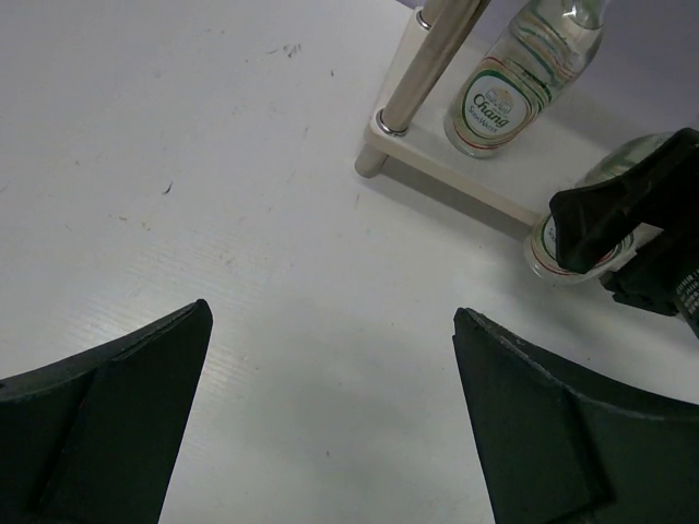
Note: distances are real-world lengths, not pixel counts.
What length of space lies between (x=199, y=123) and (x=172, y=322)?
0.30 metres

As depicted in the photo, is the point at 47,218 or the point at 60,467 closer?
the point at 60,467

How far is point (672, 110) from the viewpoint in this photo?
1.791 feet

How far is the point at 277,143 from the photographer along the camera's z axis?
396 millimetres

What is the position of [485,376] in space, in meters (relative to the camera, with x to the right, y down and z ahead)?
(0.037, 0.030, 0.114)

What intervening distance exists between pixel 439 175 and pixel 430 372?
0.17 metres

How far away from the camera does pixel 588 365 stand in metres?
0.41

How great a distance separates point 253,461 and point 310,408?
52mm

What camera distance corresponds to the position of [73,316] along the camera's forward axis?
0.29 meters

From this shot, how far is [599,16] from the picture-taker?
0.906 feet

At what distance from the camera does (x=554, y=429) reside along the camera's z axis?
0.08m

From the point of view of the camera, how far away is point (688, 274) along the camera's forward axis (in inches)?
8.74

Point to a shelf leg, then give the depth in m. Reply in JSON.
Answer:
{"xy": [431, 60], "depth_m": 0.278}

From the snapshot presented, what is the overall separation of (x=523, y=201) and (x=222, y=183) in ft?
0.87

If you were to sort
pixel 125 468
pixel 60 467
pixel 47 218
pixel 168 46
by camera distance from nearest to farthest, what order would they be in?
pixel 60 467 → pixel 125 468 → pixel 47 218 → pixel 168 46

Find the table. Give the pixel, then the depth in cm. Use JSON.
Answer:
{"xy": [333, 317], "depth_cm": 34.8}

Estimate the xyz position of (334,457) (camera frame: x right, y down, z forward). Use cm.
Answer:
(-0.9, 13.9, 30.7)

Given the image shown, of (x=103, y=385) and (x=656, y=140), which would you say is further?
(x=656, y=140)

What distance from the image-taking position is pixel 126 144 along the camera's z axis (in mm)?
348
